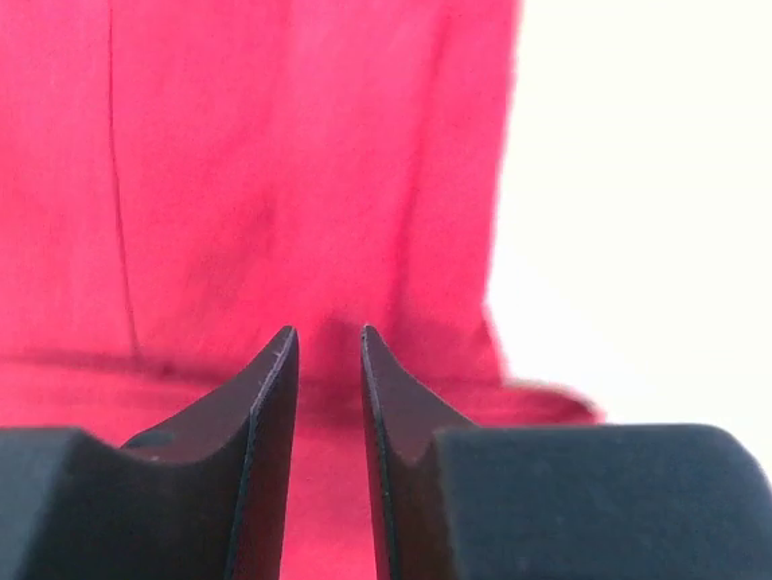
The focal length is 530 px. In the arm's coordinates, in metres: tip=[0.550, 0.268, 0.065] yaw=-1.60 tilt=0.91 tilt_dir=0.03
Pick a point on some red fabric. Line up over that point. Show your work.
Red fabric: pixel (190, 148)
Where the gripper would land: (335, 331)
Offset right in the image: about -0.053 m
Offset up in the image: about 0.063 m
Image right, in the arm's axes = (cos(yaw), sin(yaw)) = (cos(-1.60), sin(-1.60)) = (-0.029, -1.000)
Image up, in the arm's axes = (-sin(yaw), cos(yaw)) = (1.000, -0.029)
Move = offset right * image right + offset up * image up = -0.053 * (-0.029, -1.000) + 0.063 * (1.000, -0.029) = (0.065, 0.051) m
Target = tip + move = (0.550, 0.268) + (0.065, 0.051) = (0.615, 0.319) m
Distance to move = sqrt(0.065^2 + 0.051^2) = 0.083 m
Lined up before the move (within 0.02 m)? 0.083 >= 0.02, so no
